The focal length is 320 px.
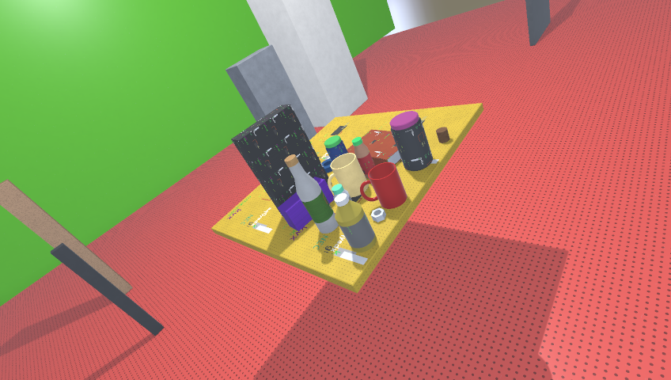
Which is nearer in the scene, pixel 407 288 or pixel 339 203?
pixel 339 203

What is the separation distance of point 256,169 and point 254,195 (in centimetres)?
37.8

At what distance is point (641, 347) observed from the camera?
34.98 inches

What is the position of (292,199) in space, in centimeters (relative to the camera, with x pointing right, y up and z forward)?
(-12.6, -2.7, 93.7)

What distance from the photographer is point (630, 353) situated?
0.89 metres

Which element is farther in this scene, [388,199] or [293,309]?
[293,309]

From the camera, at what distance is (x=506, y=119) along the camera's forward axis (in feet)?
6.73

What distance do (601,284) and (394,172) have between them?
854 millimetres

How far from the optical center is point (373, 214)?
822mm

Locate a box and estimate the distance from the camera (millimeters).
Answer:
[274, 148], 918 millimeters

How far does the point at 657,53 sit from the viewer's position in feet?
6.34

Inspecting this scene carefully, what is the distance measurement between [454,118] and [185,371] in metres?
1.60

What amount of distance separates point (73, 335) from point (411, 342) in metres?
2.29

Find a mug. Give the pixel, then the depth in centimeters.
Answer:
[347,174], 91.1 centimeters

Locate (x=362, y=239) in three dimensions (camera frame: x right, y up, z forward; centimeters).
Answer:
(6.1, -11.3, 73.4)

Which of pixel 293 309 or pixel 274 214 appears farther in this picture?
pixel 293 309

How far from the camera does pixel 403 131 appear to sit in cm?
85.5

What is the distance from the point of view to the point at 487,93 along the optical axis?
243.1 centimetres

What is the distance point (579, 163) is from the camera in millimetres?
1506

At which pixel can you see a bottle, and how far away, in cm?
[363, 156], 95.7 cm
